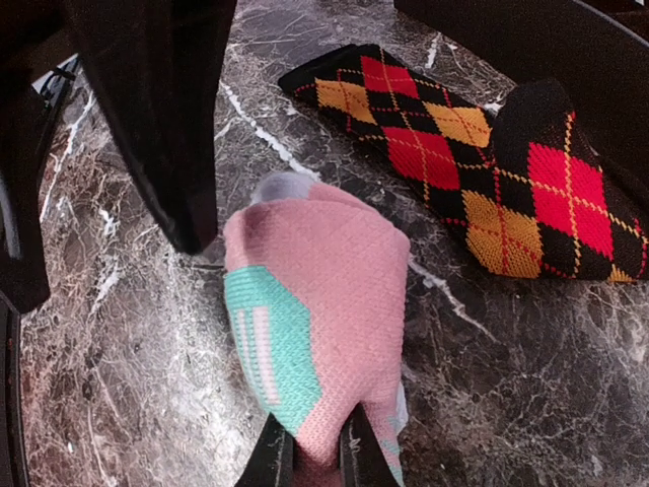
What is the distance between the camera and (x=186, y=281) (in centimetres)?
15.9

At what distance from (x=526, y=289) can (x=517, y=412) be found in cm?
5.1

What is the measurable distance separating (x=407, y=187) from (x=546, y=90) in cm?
8.2

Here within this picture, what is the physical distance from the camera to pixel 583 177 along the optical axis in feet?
0.365

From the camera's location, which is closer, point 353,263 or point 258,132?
point 353,263

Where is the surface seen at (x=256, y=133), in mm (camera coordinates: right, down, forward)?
(-36, -68, 205)

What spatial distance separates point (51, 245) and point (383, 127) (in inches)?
9.08

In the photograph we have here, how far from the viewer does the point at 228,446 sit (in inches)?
4.60

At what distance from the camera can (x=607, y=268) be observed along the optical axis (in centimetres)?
10.5

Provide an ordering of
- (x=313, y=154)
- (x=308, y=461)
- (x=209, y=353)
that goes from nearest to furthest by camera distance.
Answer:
(x=308, y=461) → (x=209, y=353) → (x=313, y=154)

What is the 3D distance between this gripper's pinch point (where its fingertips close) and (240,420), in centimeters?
4.4

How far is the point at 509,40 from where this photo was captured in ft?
0.575

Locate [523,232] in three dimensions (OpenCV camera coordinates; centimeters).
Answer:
(8.3, -0.5, 12.2)

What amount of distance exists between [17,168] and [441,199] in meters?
0.166

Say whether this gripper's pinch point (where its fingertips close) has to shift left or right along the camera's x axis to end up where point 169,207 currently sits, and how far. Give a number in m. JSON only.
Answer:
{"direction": "left", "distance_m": 0.027}

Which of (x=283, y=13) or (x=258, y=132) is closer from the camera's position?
(x=258, y=132)

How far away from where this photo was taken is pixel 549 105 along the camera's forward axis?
0.118m

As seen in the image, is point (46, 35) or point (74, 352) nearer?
point (46, 35)

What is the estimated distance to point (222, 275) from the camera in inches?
6.19

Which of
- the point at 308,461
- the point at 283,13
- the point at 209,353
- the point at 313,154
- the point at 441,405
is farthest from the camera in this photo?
the point at 283,13

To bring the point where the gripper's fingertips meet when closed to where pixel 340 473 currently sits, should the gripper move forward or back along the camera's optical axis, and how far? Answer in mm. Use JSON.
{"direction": "back", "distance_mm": 32}

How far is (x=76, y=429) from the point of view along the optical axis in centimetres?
12.7

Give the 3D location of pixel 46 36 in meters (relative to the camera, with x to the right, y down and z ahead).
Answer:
(-0.080, -0.062, 0.069)

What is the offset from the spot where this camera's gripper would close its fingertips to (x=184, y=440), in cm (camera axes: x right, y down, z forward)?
(-5.4, 2.9, 2.6)

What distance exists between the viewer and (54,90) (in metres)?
0.326

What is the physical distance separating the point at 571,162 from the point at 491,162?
0.039m

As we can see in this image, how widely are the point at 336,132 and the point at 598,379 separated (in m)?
0.182
